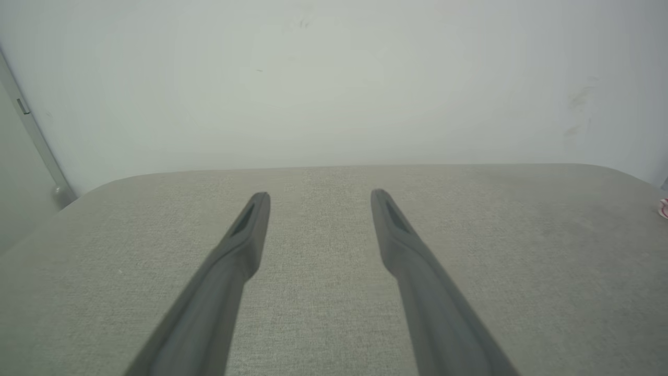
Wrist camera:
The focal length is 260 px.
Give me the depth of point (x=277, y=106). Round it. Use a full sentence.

The distance between the lens and point (x=277, y=106) is 25 in.

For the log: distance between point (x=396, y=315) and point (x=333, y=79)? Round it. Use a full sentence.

Point (x=333, y=79) lies at a distance from point (x=396, y=315) of about 21 in.

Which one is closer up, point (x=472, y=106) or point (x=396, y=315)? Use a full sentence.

In this photo, of point (x=472, y=106) and point (x=396, y=315), the one closer to the camera is point (x=396, y=315).

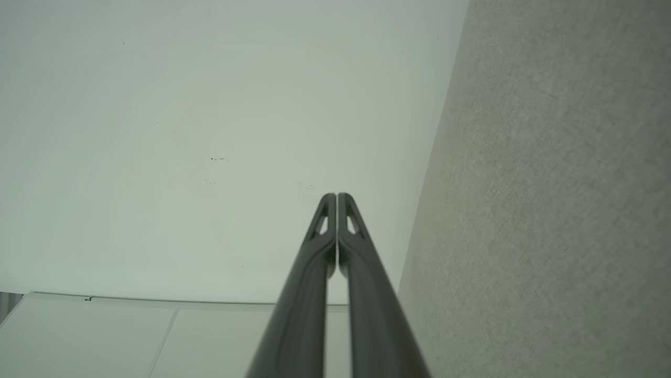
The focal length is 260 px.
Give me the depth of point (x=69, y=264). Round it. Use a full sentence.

The distance between the lens and point (x=69, y=264) is 38 in.

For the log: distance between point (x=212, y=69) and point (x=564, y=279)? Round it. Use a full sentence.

Point (x=564, y=279) lies at a distance from point (x=212, y=69) of about 26 in.

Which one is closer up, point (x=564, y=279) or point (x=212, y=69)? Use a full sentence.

In this photo, of point (x=564, y=279) and point (x=212, y=69), the one closer to the camera is point (x=564, y=279).

